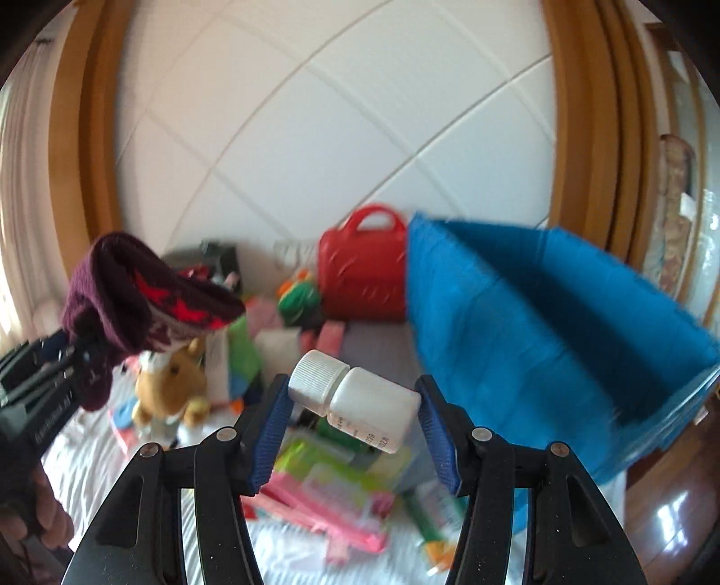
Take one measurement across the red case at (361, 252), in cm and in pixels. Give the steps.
Actual size ~ 28.1 cm
Edge pixels: (361, 319), (362, 207)
Apparent size = sqrt((362 - 361)**2 + (319 - 207)**2) = 112 px
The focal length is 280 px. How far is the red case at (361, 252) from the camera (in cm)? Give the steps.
Distance = focal length * actual size / apparent size = 280 * 28.1 / 112 = 70.2 cm
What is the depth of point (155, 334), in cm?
14.9
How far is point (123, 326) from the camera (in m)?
0.120
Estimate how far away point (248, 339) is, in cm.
44.1
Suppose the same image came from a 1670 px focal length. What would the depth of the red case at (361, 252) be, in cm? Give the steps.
Distance = focal length * actual size / apparent size = 1670 * 28.1 / 112 = 419.0 cm
